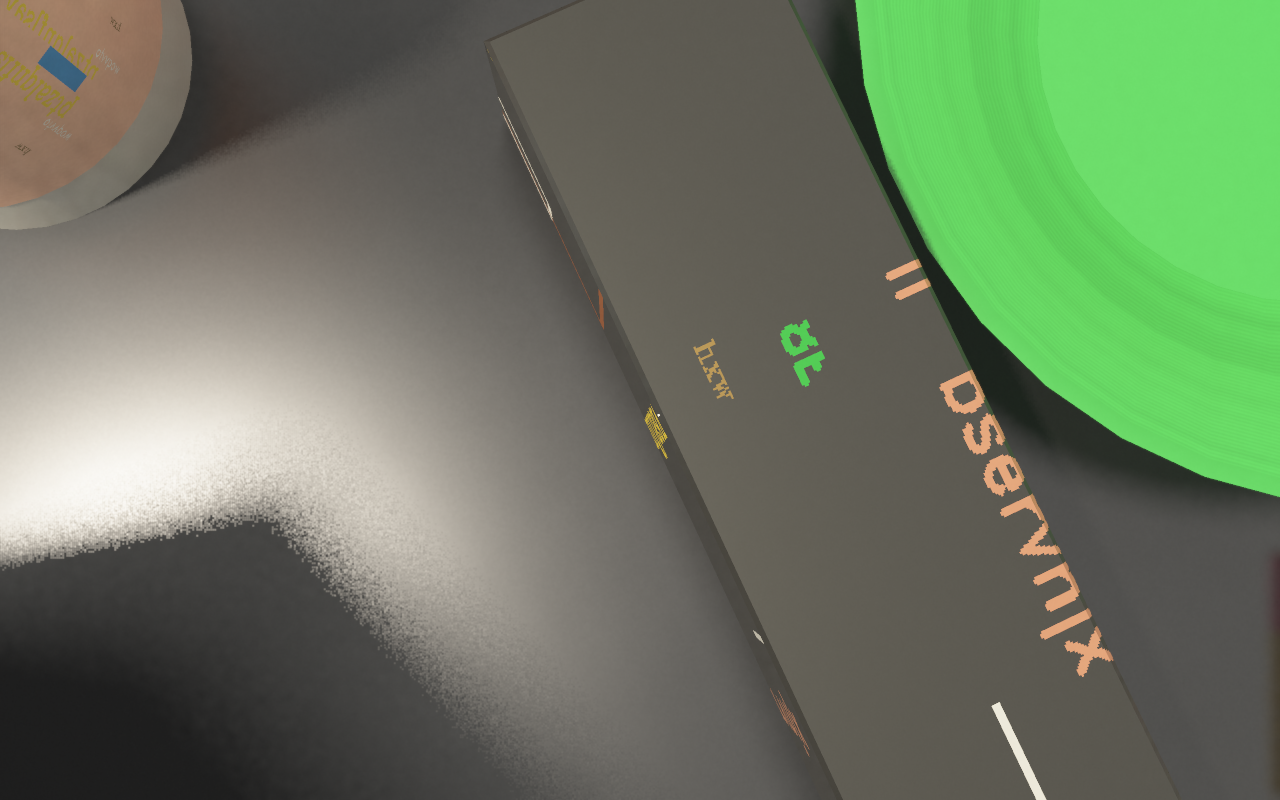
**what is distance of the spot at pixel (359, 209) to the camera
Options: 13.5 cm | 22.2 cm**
22.2 cm

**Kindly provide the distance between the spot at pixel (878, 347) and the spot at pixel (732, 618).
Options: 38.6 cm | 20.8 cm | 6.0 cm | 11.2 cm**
6.0 cm

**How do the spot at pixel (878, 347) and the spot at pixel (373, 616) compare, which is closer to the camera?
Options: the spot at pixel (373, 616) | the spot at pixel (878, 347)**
the spot at pixel (878, 347)

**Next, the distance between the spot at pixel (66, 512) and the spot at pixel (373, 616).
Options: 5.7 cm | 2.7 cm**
5.7 cm

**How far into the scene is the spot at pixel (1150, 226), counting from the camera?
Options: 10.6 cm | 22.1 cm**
22.1 cm

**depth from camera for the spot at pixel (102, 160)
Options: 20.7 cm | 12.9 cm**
20.7 cm

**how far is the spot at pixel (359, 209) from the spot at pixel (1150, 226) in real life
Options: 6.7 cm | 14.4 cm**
14.4 cm

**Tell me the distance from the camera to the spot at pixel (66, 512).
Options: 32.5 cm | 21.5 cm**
21.5 cm

